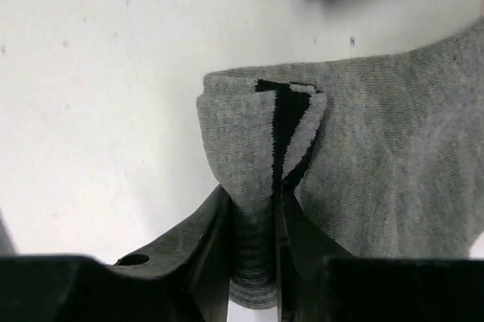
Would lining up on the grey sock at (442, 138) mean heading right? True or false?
true

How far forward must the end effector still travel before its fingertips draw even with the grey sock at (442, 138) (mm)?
8 mm

